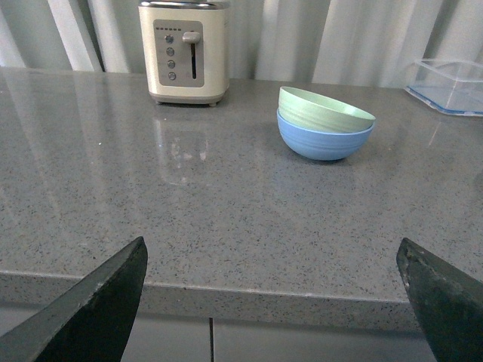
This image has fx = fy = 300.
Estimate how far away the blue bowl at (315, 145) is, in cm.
39.6
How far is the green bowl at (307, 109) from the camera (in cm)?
39.1
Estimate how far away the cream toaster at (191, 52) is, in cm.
53.9
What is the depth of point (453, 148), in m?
0.483
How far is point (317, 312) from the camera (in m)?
0.243
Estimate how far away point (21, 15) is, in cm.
76.1
